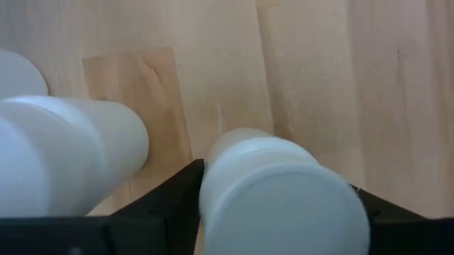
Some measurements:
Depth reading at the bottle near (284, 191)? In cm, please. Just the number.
5.4
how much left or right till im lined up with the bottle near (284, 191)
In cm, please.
0.3 right
